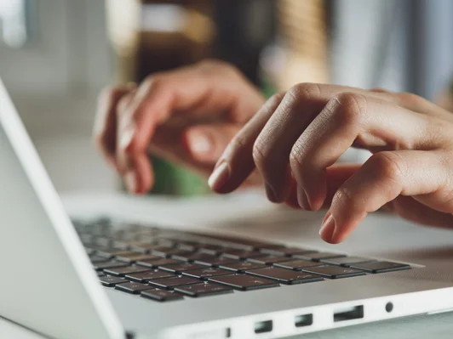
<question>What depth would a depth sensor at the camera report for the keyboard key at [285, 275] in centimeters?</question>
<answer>It's 39.8 centimeters away.</answer>
